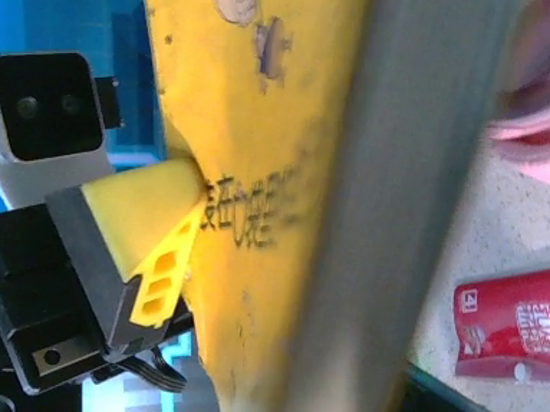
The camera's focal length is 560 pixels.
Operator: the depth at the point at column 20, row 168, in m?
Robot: The depth is 0.224 m.
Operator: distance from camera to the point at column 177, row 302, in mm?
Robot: Estimated at 210 mm.
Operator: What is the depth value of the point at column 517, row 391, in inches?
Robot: About 16.5 in from the camera.
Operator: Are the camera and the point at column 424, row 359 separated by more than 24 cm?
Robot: yes
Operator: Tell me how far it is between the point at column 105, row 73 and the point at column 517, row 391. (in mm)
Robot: About 636 mm, straight-line.
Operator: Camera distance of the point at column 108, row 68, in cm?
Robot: About 77.8 cm from the camera.
